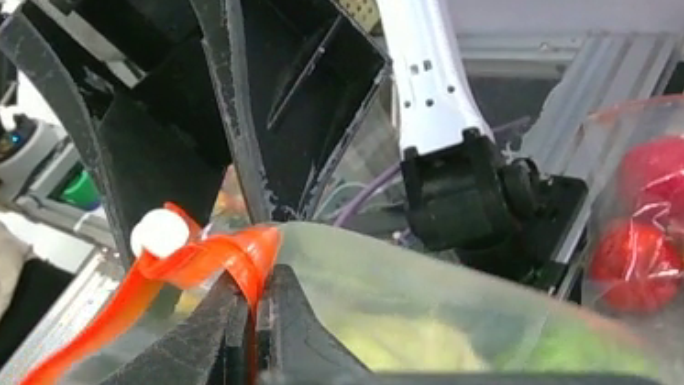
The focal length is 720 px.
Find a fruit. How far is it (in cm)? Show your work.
Location: (637, 268)
Endpoints: (616, 310), (657, 228)
Span in the image = √((657 - 616)² + (310 - 228)²) = 92 px
True span ≈ 6.7 cm
Depth = focal length · true span / span in the image = 720 · 6.7 / 92 = 52.4 cm
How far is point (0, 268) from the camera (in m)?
1.191
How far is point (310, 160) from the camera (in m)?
0.219
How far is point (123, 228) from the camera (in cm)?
24.9
